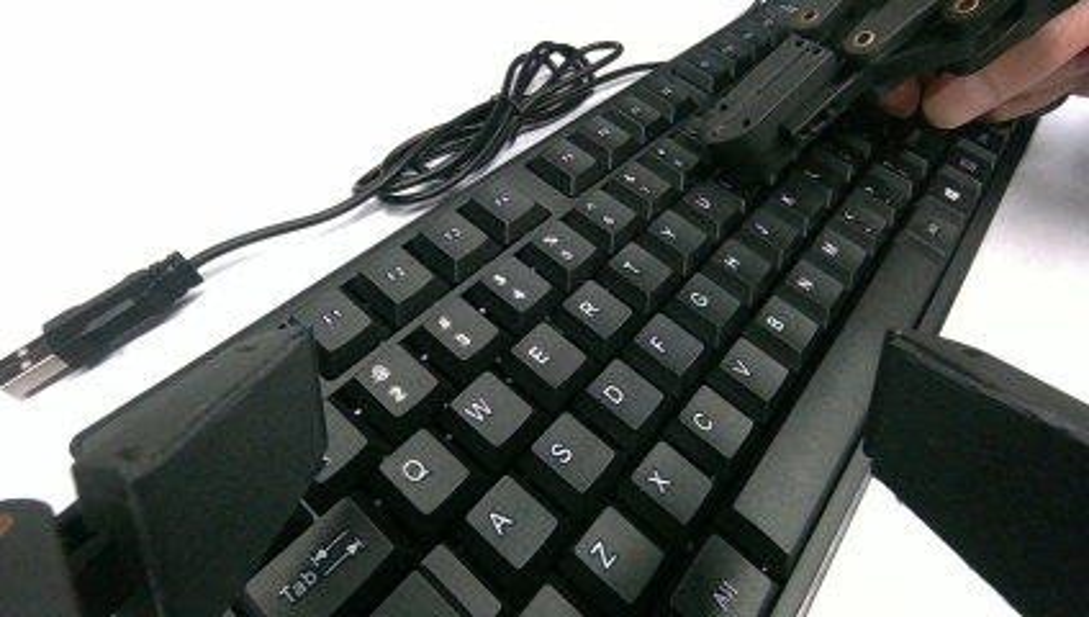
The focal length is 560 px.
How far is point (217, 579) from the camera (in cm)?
6.3
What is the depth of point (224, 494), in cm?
6.4
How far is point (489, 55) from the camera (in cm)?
24.4
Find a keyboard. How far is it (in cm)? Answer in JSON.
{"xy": [599, 340], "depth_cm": 13.5}
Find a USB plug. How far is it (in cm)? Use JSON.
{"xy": [93, 327], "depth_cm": 13.1}
